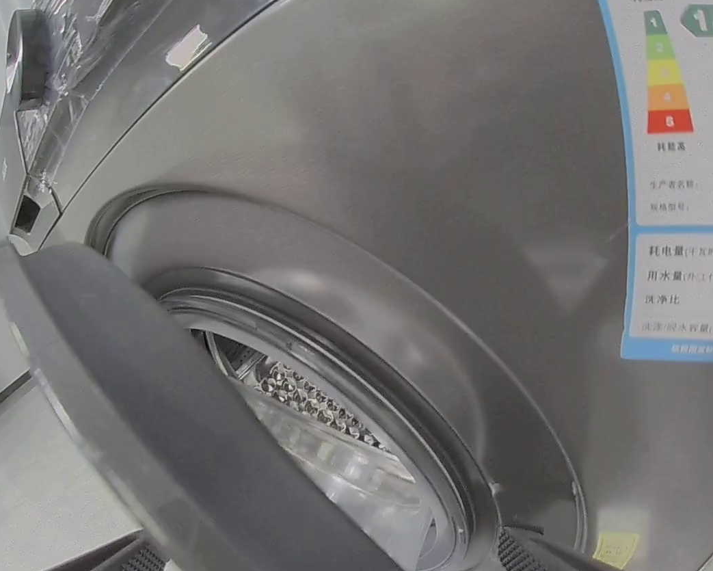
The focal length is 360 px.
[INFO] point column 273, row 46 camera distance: 8.9 centimetres
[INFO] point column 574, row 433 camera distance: 10.2 centimetres
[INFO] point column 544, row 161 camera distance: 7.5 centimetres
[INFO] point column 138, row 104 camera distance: 12.2 centimetres
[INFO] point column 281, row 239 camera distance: 13.1 centimetres
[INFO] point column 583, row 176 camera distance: 7.2 centimetres
